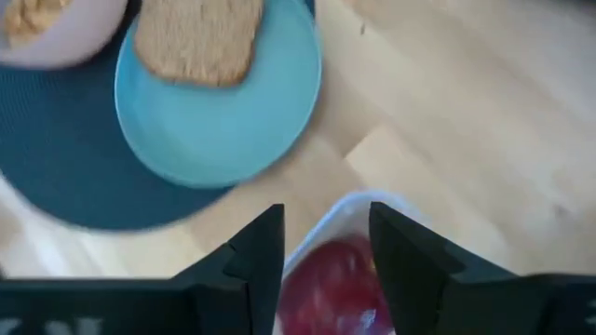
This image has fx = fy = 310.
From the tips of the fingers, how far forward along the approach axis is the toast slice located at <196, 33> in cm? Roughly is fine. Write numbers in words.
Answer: eighteen centimetres
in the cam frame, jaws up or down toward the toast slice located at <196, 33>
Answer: up
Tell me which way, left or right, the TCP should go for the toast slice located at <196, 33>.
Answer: left
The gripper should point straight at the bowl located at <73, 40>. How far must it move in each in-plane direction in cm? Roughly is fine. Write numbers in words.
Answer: nineteen centimetres left, six centimetres up
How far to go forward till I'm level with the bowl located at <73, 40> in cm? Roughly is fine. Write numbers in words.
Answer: seventeen centimetres
